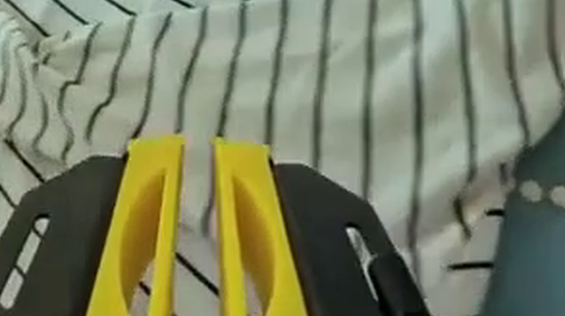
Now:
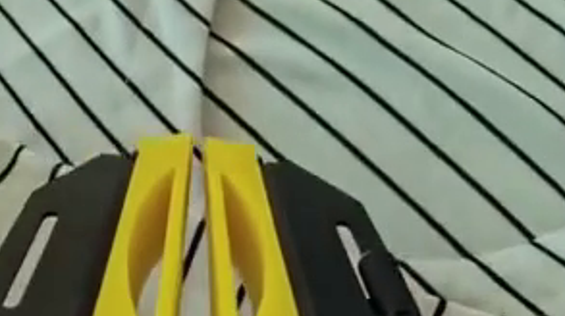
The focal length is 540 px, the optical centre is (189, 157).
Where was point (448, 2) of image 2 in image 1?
out of view
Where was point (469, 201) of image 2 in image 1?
out of view
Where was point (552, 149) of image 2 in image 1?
out of view
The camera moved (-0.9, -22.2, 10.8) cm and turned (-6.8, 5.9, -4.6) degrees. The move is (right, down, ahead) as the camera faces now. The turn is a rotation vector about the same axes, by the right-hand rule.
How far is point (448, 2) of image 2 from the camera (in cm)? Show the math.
In image 1: out of view, so can't triangulate
Depth by eye ≈ 23.8 cm
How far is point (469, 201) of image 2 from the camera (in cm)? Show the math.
In image 1: out of view, so can't triangulate
Depth by eye ≈ 21.5 cm
